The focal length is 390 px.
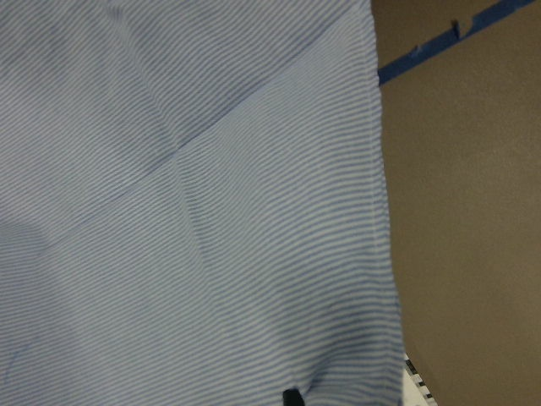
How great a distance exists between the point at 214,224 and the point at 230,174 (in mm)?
30

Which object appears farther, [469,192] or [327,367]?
[469,192]

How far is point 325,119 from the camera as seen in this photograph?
0.19 metres

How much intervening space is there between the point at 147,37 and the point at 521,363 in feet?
1.32

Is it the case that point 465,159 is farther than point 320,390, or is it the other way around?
point 465,159

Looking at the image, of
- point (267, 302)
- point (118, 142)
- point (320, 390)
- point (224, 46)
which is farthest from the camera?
point (118, 142)

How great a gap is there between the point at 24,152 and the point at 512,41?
0.32 m

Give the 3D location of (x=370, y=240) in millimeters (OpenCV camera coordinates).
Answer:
(45, 18, 178)

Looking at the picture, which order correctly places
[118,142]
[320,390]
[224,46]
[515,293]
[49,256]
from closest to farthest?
1. [320,390]
2. [224,46]
3. [118,142]
4. [49,256]
5. [515,293]

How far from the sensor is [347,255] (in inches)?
6.95

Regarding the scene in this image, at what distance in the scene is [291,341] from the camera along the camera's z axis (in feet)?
0.59

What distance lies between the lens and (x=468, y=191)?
0.930ft

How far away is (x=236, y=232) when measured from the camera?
0.21 metres

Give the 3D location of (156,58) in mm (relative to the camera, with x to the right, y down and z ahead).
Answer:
(-67, -83, 227)

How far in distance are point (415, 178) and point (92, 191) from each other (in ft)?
0.73

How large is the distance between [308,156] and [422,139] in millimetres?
117

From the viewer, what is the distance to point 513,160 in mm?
271

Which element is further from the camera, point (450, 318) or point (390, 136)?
point (450, 318)

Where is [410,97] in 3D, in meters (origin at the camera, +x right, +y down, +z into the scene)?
(0.091, -0.069, 0.257)

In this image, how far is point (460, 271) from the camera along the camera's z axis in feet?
1.03

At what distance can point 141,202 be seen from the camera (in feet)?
0.80

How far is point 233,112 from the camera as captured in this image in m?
0.22

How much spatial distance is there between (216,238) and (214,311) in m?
0.04
